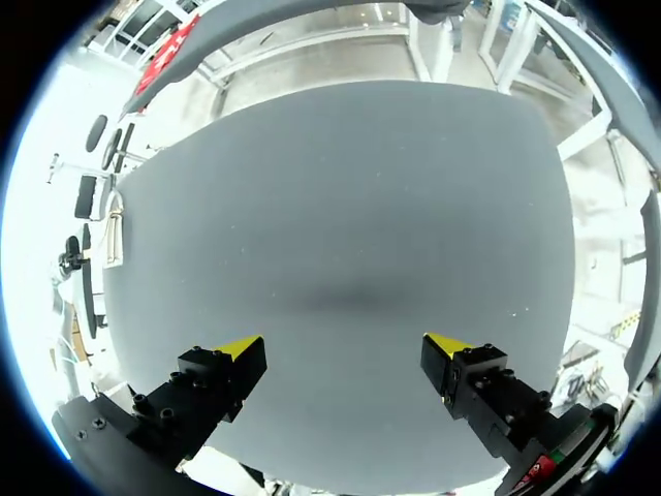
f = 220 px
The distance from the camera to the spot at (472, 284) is 20.1 cm.
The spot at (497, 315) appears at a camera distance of 19.4 cm.
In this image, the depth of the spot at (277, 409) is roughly 24.5 cm.
